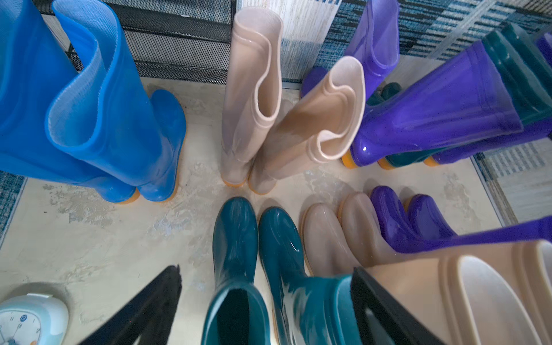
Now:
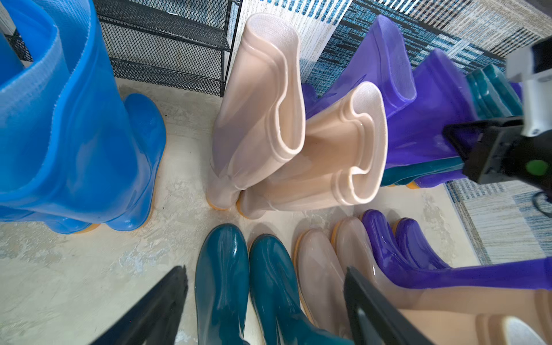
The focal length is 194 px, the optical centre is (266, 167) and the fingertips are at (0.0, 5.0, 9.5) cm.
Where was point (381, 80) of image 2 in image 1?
[366, 52]
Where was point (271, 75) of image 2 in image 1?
[260, 60]
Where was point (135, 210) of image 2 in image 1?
[162, 180]
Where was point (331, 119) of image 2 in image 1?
[317, 94]
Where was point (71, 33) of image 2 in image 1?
[106, 44]
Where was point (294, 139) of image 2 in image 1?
[270, 109]
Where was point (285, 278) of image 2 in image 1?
[289, 242]
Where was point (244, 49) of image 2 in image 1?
[235, 40]
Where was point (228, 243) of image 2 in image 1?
[239, 212]
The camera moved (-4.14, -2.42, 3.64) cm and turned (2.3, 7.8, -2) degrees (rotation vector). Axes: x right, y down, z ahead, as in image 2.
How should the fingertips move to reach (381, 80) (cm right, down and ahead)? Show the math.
Same point in image 1: (366, 52)
Lens distortion: small
Corrected for the turn = (366, 52) rotated by (-2.3, -7.8, 2) degrees = (336, 71)
Parallax in x = 336 - 381 = -45 px
Pixels from centre = 336 - 266 = 70 px
Depth = (focal length × move right - pixels from centre × move ahead) / parallax = (194 × (-4.14) - 70 × 3.64) / (-45) = (-803.16 - 254.8) / (-45) = -1057.96 / (-45) = 23.5 cm
Right of the camera ≈ 13.9 cm
Down from the camera ≈ -10.0 cm
From the fingertips = (right, down, depth) - fingertips = (13.9, -10.0, 23.5) - (0.0, 5.0, 9.5) = (13.9, -15.0, 14.0) cm
Is that point where the fingertips would close? no
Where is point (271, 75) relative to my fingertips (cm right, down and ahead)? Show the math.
Same point in image 1: (260, 60)
Lens distortion: small
Corrected for the turn = (260, 60) rotated by (-2.3, -7.8, 2) degrees = (237, 68)
Parallax in x = 237 - 271 = -34 px
Pixels from centre = 237 - 266 = -29 px
Depth = (focal length × move right - pixels from centre × move ahead) / parallax = (194 × (-4.14) - (-29) × 3.64) / (-34) = (-803.16 - (-105.56)) / (-34) = -697.6 / (-34) = 20.5 cm
Right of the camera ≈ 0.5 cm
Down from the camera ≈ -9.2 cm
From the fingertips = (right, down, depth) - fingertips = (0.5, -9.2, 20.5) - (0.0, 5.0, 9.5) = (0.5, -14.2, 11.0) cm
Is that point where the fingertips would close? no
